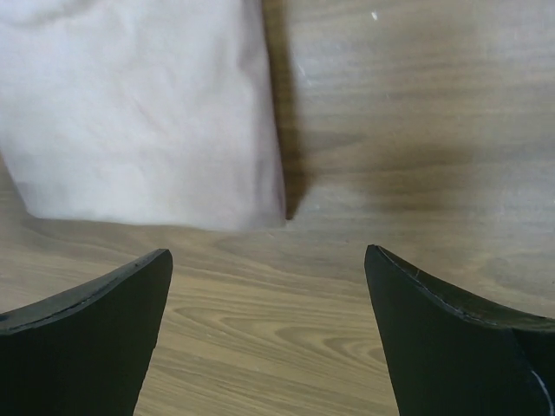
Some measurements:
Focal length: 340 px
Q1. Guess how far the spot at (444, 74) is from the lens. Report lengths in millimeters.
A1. 144 mm

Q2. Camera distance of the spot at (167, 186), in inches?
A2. 9.1 in

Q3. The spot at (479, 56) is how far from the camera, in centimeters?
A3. 13.6 cm

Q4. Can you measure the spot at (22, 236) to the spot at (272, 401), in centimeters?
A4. 29.4 cm

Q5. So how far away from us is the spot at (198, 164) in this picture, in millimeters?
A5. 215 mm

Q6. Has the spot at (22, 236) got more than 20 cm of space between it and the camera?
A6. yes

